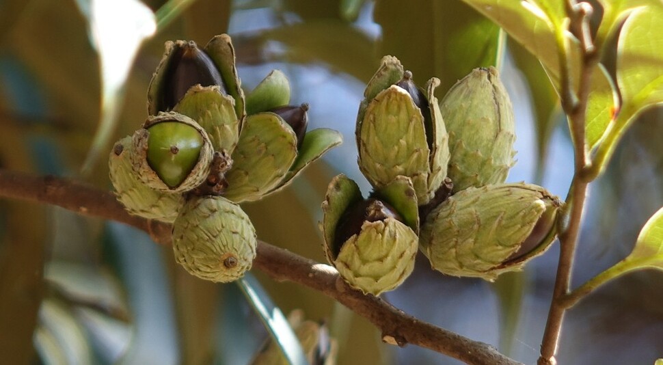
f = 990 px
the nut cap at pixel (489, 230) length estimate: 0.017 m
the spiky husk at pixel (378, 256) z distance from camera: 0.111 m
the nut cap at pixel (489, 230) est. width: 0.010 m
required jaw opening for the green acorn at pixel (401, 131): 0.011 m
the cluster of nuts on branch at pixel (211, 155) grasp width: 0.030 m
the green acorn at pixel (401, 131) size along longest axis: 0.018 m
